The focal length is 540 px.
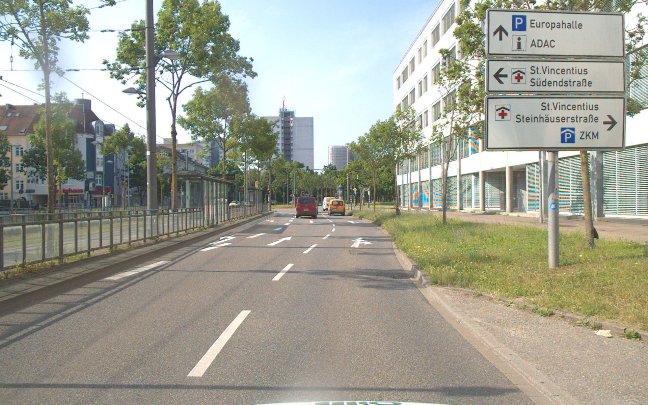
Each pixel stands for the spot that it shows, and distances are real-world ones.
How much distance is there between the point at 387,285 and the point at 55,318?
5738 millimetres

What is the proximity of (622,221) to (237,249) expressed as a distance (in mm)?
15310

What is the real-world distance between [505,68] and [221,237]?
49.0 feet

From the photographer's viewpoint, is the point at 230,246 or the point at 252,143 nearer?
the point at 230,246

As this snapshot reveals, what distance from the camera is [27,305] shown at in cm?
782

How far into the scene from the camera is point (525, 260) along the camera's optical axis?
11.2m

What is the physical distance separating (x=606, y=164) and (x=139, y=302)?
21.9 meters

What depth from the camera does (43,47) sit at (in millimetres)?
11700

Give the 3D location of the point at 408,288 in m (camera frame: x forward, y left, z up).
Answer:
(10.28, -1.49, -1.60)

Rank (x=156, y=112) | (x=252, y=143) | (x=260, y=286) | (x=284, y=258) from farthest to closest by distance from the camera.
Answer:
(x=252, y=143), (x=156, y=112), (x=284, y=258), (x=260, y=286)

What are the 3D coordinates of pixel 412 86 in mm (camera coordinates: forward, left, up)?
(65079, -9888, 12847)

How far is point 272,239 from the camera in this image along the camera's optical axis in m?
21.7

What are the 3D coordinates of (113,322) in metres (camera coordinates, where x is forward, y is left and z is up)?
(6.83, 2.71, -1.47)

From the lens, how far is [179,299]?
856 cm

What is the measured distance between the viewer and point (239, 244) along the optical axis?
62.1ft

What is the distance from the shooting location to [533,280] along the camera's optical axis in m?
9.66

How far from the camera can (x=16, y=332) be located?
247 inches

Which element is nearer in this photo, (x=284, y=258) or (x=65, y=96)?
(x=65, y=96)

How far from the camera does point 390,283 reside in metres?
10.7

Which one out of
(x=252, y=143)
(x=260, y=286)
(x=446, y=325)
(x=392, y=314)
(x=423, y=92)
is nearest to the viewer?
(x=446, y=325)

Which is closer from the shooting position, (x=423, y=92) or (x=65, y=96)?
(x=65, y=96)

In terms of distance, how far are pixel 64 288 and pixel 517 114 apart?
860 centimetres

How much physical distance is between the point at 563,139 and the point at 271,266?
22.7ft
